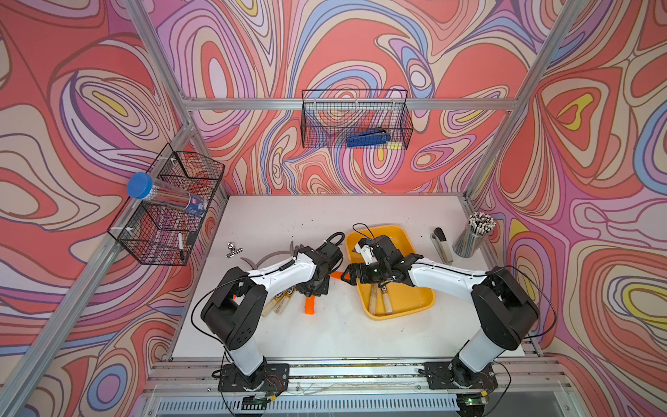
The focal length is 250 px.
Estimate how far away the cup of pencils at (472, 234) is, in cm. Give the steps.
Endpoints: (457, 255), (488, 214)
Physical size: about 20.2 cm
Size in pixels = sqrt((488 - 457)^2 + (255 - 214)^2) = 51 px
Depth = focal length * physical size / size in pixels = 250 * 20.2 / 51 = 99.0 cm
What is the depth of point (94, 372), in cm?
58.4
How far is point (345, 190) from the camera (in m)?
1.259
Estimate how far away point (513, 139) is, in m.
0.968
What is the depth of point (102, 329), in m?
0.607
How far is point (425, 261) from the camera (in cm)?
63.6
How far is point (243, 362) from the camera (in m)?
0.583
